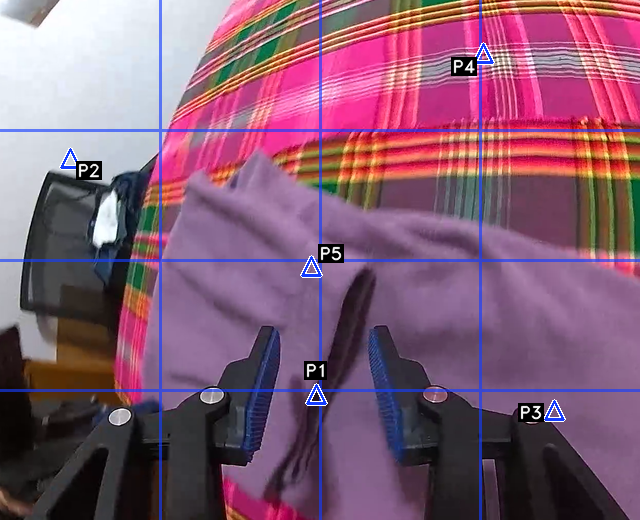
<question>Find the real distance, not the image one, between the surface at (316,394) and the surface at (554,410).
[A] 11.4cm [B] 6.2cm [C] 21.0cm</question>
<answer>A</answer>
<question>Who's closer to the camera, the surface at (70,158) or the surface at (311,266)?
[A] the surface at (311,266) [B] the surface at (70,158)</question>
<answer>A</answer>
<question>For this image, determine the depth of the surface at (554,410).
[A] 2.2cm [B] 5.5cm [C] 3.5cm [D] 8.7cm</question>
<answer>D</answer>
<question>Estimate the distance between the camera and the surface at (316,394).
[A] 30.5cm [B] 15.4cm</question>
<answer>B</answer>
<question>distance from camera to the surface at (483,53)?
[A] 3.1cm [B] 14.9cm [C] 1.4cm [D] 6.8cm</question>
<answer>B</answer>
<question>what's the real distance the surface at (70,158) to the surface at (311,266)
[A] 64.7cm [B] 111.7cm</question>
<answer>B</answer>
